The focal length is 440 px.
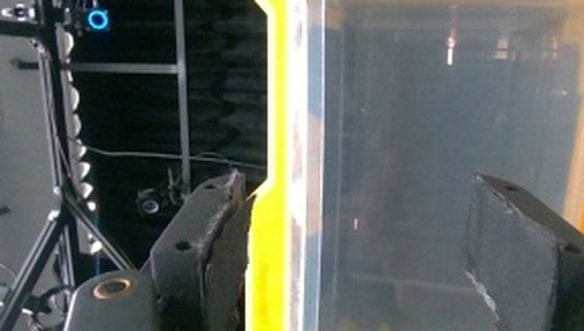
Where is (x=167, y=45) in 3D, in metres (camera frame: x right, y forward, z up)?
(-0.584, 2.127, 0.563)

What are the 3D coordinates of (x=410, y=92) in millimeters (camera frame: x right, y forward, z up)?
(36, 132, 22)

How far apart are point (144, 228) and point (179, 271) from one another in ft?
7.756

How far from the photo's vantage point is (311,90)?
133 mm

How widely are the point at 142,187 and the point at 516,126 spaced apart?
7.519 feet

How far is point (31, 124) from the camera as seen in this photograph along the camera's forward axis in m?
2.645

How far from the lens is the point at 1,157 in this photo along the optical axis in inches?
109.06

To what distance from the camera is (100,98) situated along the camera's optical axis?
2.298 metres

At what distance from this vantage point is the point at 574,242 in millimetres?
70

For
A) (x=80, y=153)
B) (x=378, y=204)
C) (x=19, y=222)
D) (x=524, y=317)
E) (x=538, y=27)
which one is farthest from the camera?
(x=19, y=222)

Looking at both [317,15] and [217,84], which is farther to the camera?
[217,84]

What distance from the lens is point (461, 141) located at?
12.8 centimetres

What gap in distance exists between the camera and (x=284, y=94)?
134 mm

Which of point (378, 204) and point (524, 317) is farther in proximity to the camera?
point (378, 204)

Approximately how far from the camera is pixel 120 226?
7.713 feet

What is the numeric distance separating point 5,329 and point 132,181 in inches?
42.78

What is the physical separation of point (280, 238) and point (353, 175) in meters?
0.031

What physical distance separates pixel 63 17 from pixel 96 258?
31.66 inches

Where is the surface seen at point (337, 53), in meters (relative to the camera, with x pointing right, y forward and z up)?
(0.014, 0.132, 0.033)

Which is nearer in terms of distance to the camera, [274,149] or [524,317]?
[524,317]

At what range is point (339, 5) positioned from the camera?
0.422ft

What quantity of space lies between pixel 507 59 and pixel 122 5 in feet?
7.675

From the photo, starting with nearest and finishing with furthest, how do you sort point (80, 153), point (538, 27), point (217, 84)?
point (538, 27)
point (217, 84)
point (80, 153)
